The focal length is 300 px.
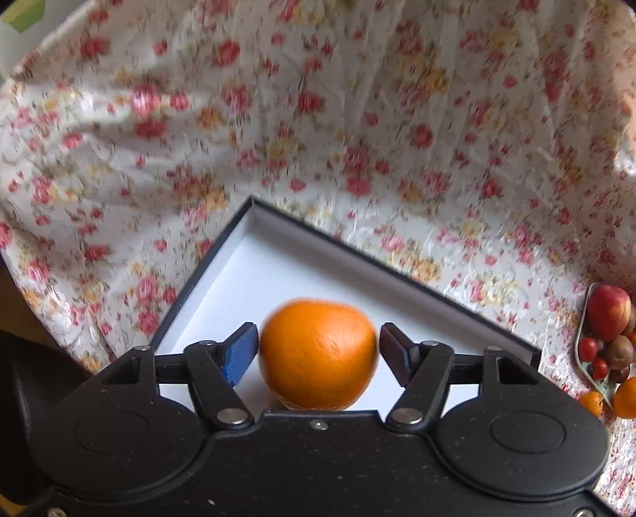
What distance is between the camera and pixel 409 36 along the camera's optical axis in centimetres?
20.8

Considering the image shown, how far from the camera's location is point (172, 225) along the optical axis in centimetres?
28.2

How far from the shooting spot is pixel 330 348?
0.116 metres

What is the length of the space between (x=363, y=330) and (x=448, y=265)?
0.715 feet

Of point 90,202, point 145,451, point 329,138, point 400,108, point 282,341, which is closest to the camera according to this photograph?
point 145,451

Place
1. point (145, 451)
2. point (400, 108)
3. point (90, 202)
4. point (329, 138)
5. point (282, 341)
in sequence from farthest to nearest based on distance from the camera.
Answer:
1. point (329, 138)
2. point (400, 108)
3. point (90, 202)
4. point (282, 341)
5. point (145, 451)

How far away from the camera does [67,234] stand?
190mm

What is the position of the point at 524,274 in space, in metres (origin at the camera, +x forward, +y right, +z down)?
(0.310, 0.256, 0.019)

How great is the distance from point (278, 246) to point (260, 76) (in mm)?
164

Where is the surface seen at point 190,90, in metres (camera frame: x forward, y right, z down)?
(0.196, -0.106, -0.136)

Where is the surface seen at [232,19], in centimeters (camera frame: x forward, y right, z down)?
(15.9, -6.5, -17.7)

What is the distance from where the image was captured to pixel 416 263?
30.1 cm

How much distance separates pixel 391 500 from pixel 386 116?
30.0 centimetres

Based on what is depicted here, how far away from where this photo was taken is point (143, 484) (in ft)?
0.112

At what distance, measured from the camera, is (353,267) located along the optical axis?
10.68 inches

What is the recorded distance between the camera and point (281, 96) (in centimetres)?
25.0

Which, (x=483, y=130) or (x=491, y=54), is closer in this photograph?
(x=491, y=54)

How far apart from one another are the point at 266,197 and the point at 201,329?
0.502 ft

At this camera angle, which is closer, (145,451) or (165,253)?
(145,451)

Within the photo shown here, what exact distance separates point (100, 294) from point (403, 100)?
0.372 m

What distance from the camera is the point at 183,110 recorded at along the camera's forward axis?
0.670 ft

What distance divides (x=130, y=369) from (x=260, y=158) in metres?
0.256

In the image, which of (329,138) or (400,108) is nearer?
(400,108)
